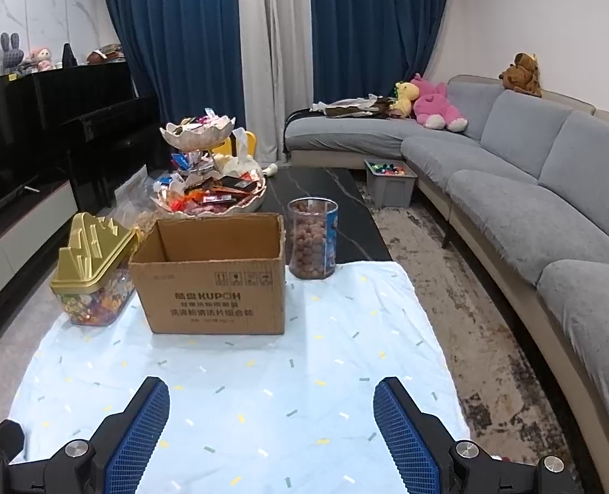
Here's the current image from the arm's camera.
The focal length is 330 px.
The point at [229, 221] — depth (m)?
About 0.574 m.
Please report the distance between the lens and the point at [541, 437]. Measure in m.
Close to 0.678 m.
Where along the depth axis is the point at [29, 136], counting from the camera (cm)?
Somewhere near 140.7 cm.
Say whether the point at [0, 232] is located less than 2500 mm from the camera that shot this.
yes
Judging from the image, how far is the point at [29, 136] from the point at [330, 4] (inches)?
approx 94.1 in
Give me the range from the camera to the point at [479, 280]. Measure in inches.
I'd estimate 52.3 in.
